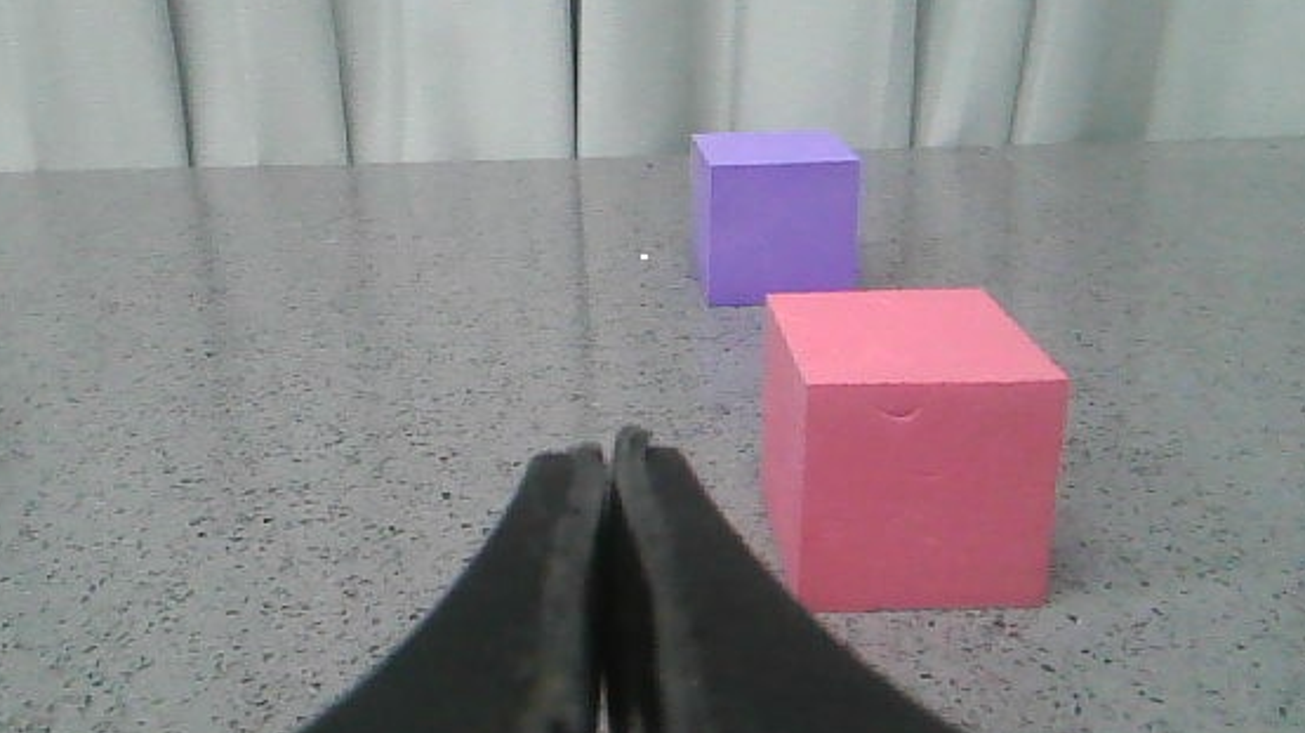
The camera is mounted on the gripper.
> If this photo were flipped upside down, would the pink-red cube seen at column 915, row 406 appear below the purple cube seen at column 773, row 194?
No.
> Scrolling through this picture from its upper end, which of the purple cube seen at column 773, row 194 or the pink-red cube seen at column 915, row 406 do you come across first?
The purple cube.
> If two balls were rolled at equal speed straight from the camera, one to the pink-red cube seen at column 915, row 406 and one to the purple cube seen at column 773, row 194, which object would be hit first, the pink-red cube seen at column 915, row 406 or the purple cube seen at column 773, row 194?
The pink-red cube.
